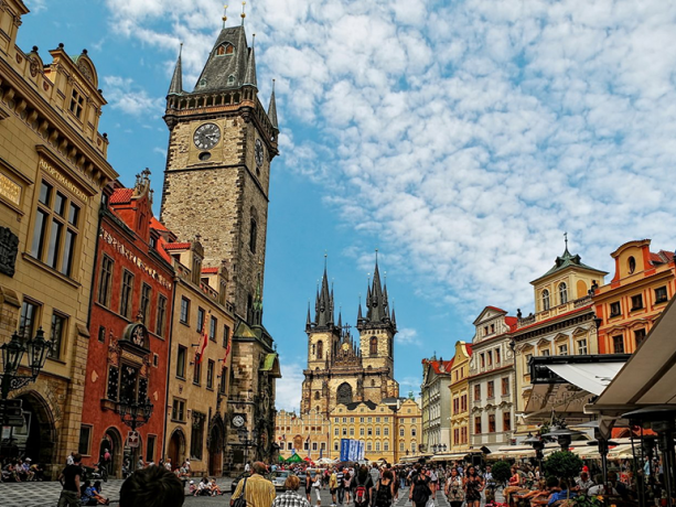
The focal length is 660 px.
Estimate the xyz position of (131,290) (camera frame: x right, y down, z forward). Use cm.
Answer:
(-888, 159, 2834)

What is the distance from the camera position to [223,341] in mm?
42125

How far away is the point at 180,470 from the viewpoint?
31.8 m

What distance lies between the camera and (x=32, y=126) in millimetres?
20296

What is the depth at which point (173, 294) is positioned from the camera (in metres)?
33.6

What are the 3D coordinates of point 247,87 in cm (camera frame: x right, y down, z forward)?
(-707, -1298, 5150)

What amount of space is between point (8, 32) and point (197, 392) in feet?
74.3

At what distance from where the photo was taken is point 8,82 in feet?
60.4

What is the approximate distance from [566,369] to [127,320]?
20290 mm

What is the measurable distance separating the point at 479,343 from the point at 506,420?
6.78 metres

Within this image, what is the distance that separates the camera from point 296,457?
188 ft

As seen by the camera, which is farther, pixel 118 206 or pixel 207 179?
pixel 207 179

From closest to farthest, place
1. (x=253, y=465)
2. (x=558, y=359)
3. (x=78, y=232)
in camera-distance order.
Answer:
(x=253, y=465) → (x=558, y=359) → (x=78, y=232)

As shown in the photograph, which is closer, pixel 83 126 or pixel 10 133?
pixel 10 133

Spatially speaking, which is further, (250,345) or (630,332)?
(250,345)

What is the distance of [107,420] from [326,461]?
5186 centimetres

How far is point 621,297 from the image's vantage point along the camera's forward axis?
3563 cm

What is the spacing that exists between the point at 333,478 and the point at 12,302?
1443 centimetres

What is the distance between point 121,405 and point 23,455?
570 centimetres

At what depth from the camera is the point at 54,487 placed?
18953 mm

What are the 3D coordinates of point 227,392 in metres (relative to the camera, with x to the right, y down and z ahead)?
(-7.13, 9.02, 42.59)

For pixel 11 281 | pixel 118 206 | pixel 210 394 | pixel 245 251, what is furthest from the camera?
pixel 245 251

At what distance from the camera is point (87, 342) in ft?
77.0
